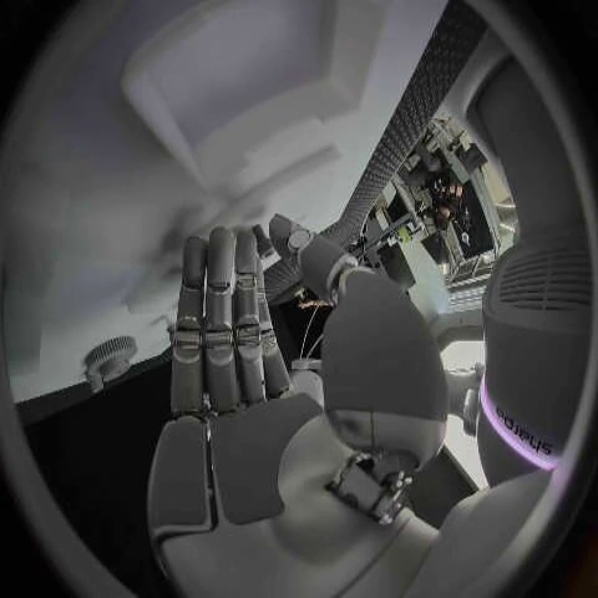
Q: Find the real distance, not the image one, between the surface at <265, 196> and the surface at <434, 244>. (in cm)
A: around 314.7 cm
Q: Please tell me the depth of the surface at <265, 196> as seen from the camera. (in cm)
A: around 9.8 cm
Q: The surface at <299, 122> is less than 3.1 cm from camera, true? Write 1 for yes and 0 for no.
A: 0
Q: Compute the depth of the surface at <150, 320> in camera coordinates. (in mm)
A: around 124 mm
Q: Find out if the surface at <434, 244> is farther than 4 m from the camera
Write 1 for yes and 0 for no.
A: 0
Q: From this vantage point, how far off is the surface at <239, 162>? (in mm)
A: around 64 mm
